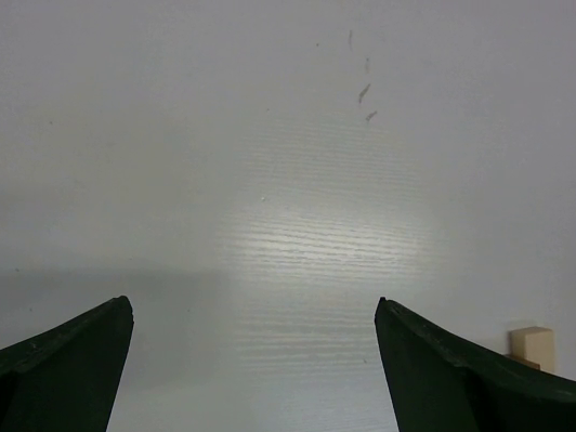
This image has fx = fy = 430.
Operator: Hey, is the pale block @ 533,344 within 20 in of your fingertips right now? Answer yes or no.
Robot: yes
